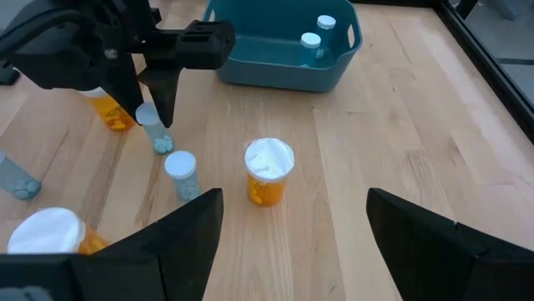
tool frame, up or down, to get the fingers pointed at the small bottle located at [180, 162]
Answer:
down
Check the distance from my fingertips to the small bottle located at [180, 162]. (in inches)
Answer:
6.1 in
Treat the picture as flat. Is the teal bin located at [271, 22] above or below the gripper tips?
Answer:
above
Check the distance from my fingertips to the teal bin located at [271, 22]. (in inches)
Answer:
15.3 in
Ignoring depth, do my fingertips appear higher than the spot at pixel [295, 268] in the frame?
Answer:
yes
